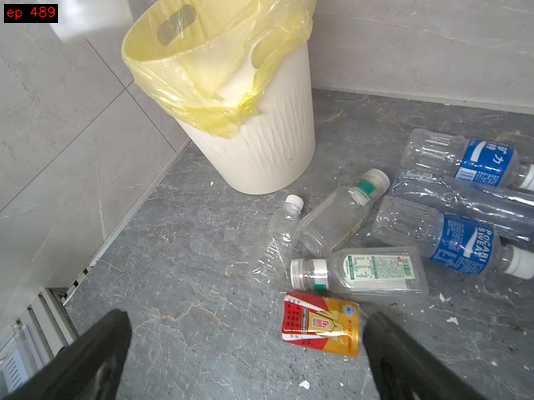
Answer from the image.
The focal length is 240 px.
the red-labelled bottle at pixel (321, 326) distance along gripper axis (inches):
5.0
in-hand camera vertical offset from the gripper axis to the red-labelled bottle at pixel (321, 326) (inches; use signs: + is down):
7.5
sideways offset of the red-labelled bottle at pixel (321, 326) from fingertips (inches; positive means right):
3.6
